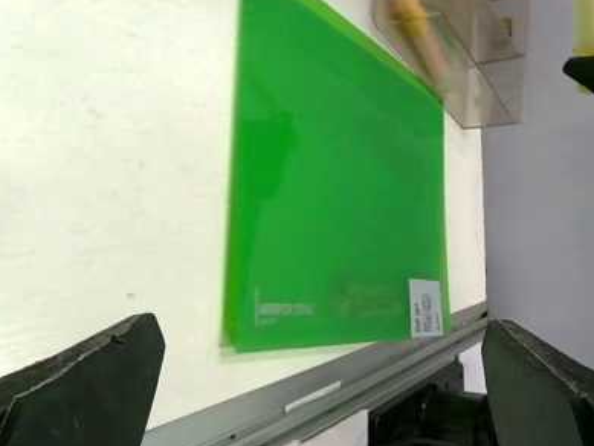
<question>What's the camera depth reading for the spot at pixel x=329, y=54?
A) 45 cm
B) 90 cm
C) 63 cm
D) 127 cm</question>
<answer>A) 45 cm</answer>
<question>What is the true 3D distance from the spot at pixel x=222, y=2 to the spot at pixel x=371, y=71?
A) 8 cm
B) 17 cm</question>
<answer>B) 17 cm</answer>
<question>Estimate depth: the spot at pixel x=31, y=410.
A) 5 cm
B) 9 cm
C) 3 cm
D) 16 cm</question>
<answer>B) 9 cm</answer>
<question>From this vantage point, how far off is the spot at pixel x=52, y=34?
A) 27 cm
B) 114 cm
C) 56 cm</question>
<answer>A) 27 cm</answer>
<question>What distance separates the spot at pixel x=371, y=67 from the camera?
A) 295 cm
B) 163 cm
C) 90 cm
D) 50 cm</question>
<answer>D) 50 cm</answer>
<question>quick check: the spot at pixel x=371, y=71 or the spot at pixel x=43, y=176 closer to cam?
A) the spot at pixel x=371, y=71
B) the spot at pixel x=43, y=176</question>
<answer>B) the spot at pixel x=43, y=176</answer>
